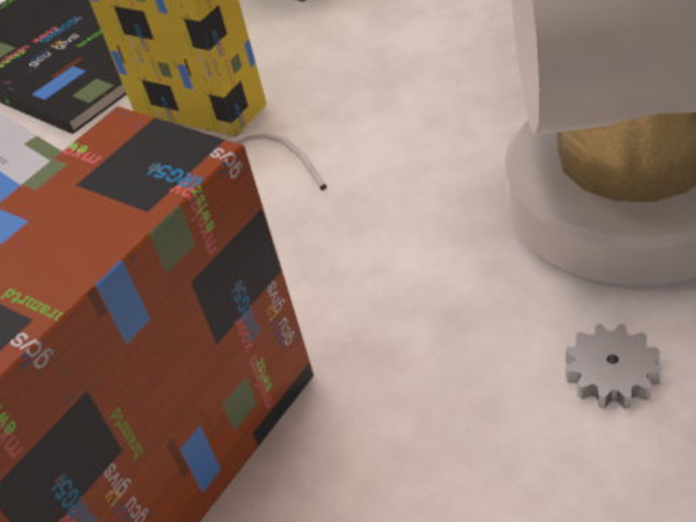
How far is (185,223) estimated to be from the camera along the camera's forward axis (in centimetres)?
35.0

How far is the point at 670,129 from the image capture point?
435 millimetres

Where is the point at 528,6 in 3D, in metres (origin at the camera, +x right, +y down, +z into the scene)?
(0.080, -0.113, 0.408)

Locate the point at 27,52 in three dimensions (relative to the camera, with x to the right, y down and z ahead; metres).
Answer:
(-0.247, -0.161, 0.724)

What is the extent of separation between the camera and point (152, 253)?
1.115ft

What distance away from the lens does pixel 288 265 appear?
1.731 ft

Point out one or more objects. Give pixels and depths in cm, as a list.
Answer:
- book (34, 56): 71.7 cm
- gear (612, 366): 43.2 cm

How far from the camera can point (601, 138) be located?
45.0 cm

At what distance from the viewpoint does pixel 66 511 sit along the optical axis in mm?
344

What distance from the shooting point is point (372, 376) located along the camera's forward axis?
463 millimetres

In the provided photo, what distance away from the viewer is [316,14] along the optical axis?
28.24 inches
